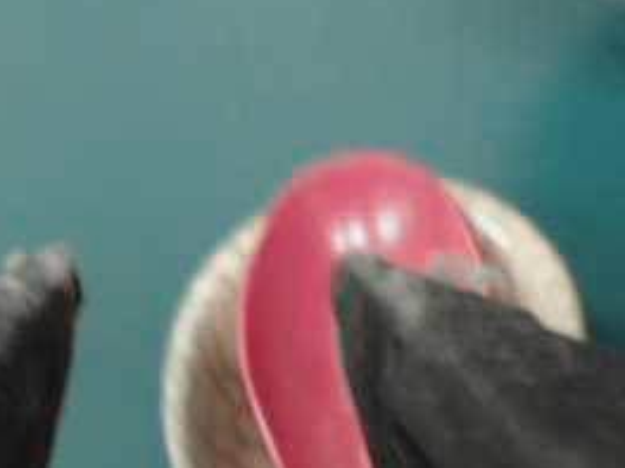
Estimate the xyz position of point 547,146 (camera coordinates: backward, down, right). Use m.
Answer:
(-0.322, -0.018, 0.048)

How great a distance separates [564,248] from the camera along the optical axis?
297 millimetres

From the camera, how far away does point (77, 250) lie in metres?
0.324

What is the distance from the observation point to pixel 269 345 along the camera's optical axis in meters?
0.263

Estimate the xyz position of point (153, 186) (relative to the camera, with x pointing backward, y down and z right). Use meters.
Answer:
(-0.336, -0.010, -0.035)

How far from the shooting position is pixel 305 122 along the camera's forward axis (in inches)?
13.51

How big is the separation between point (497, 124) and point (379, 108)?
0.027 metres

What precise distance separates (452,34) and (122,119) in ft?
0.257

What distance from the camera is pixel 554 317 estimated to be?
25.1 cm

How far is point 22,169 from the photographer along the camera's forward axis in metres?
0.351

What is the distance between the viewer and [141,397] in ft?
0.941

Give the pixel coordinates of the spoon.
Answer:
(333, 359)

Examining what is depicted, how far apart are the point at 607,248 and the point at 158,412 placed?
3.52 inches

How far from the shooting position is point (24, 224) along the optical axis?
335 millimetres

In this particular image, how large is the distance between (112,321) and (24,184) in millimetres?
57
